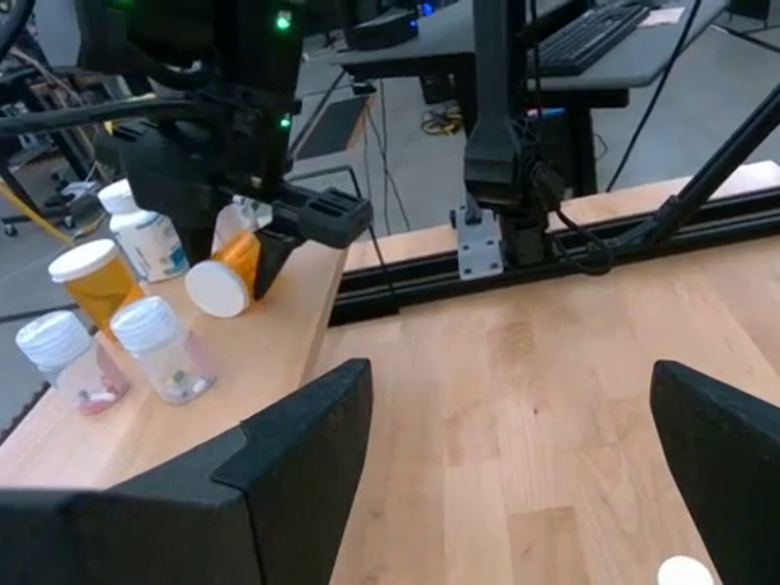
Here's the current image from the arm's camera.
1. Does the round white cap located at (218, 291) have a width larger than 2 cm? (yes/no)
Yes.
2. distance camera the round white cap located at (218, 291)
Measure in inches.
14.9 in.
